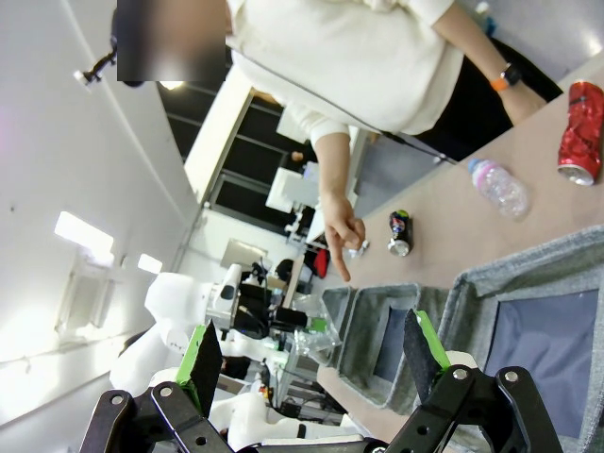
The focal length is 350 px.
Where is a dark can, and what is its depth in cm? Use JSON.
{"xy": [398, 234], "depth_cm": 79.4}
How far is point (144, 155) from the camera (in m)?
3.233
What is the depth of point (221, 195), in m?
6.683
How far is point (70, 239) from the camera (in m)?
2.296
